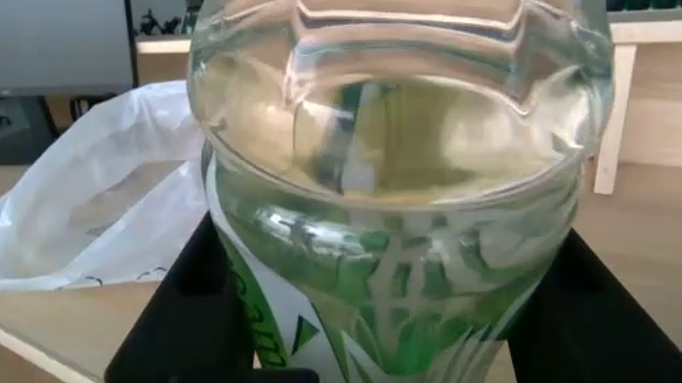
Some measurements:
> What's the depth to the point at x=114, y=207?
53.5 centimeters
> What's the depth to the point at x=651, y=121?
49.0 centimeters
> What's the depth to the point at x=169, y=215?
37.9 centimeters
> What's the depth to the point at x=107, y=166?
55.2 centimeters
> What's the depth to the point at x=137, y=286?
39.3 centimeters
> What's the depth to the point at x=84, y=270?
34.7 centimeters
